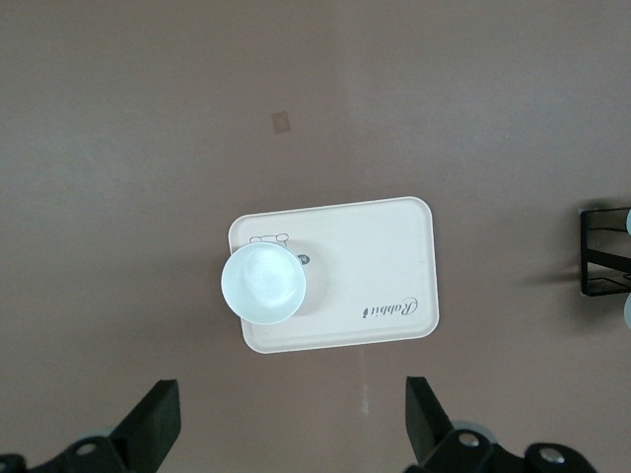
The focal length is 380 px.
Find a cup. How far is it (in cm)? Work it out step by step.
Location: (263, 281)
Endpoints: (221, 283), (305, 283)
Apparent span = 305 - 221 = 84 px
Real span ~ 11.8 cm
Distance = focal length * real span / apparent span = 380 * 11.8 / 84 = 53.4 cm
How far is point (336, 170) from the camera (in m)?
0.567
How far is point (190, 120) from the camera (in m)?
0.561
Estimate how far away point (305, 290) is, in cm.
53.7
